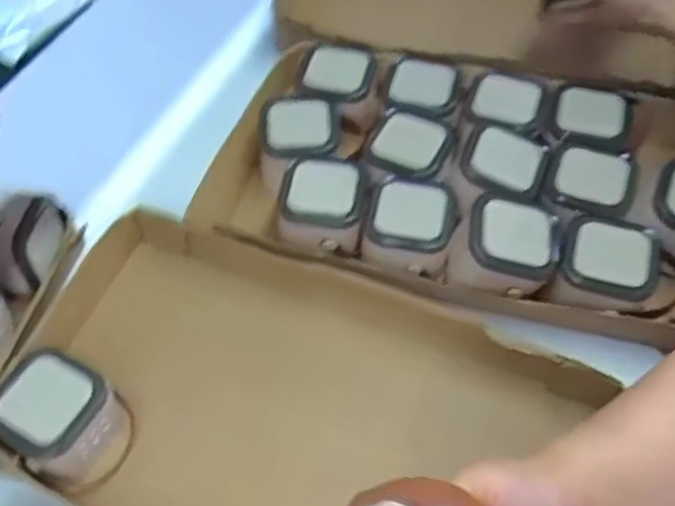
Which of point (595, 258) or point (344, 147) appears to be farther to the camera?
point (344, 147)

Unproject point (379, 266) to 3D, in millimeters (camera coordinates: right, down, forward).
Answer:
(41, 14, 718)

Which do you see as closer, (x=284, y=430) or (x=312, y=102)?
(x=284, y=430)

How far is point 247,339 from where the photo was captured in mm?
691

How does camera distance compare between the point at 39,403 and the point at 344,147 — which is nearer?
the point at 39,403

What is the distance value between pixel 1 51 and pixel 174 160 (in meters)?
0.28

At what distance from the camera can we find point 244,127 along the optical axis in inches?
31.26

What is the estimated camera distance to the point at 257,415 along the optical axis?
2.254 ft

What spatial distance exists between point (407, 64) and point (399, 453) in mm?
424

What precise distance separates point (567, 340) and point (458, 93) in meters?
0.31

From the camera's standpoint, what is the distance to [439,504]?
32.5 centimetres

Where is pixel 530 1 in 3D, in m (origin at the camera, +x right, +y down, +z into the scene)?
(0.284, -0.369, 1.102)

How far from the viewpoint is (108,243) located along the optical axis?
27.75 inches

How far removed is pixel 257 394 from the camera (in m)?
0.69

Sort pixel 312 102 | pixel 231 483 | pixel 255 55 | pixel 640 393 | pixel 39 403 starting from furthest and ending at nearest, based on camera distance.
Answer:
1. pixel 255 55
2. pixel 312 102
3. pixel 231 483
4. pixel 39 403
5. pixel 640 393

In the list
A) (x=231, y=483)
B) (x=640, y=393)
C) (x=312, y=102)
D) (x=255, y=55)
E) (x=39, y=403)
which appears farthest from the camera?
(x=255, y=55)

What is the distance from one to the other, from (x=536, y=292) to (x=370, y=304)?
0.514ft

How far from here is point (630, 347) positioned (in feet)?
2.35

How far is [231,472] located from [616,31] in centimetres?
61.8

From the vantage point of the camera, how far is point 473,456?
0.68m

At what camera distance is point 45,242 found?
0.70 m

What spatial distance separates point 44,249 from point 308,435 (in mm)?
317

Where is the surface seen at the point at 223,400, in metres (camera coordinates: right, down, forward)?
(-0.110, 0.142, 0.684)
